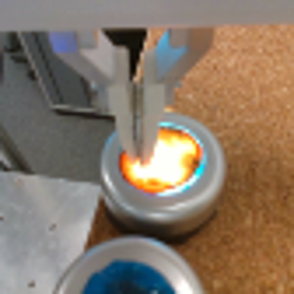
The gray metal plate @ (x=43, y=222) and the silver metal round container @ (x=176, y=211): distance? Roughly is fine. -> ~56 cm
